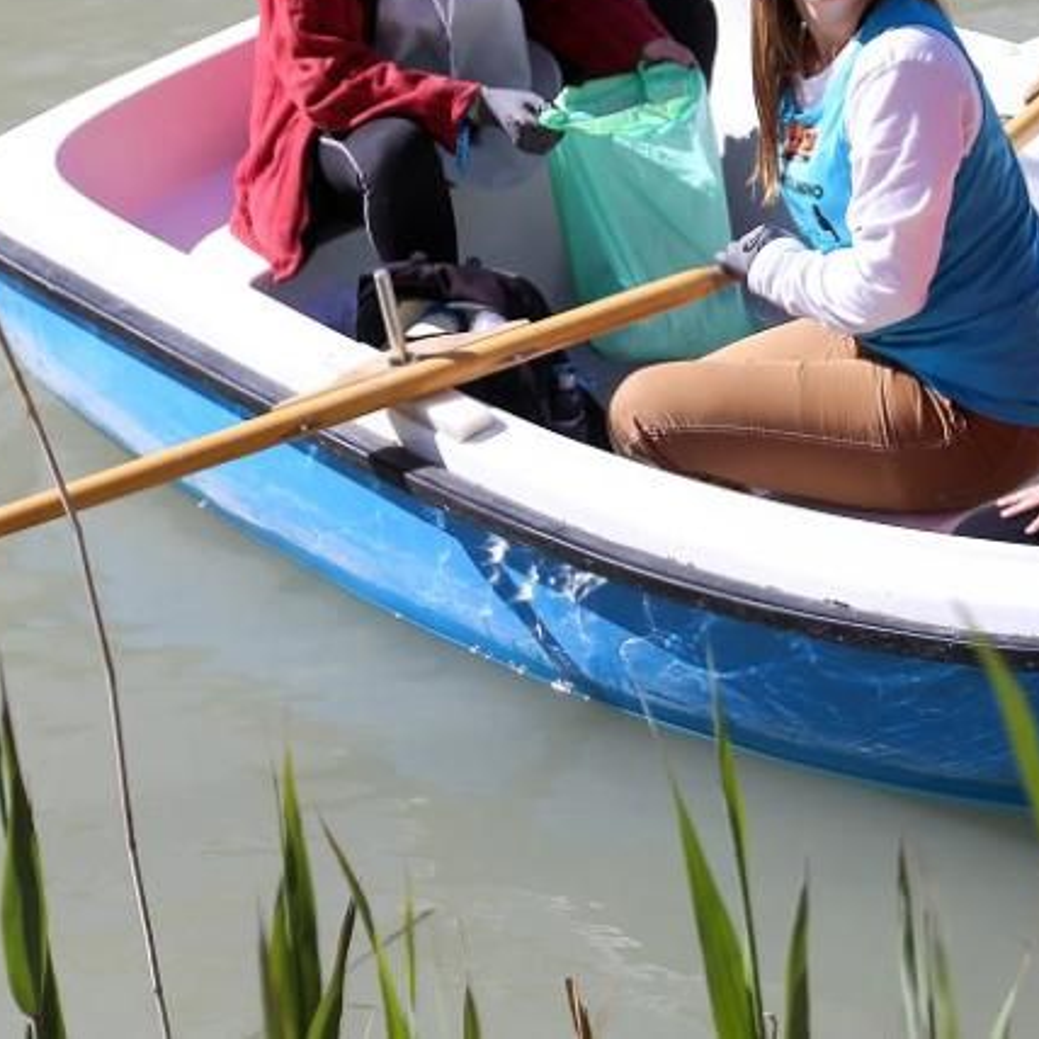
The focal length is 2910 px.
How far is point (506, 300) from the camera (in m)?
4.285
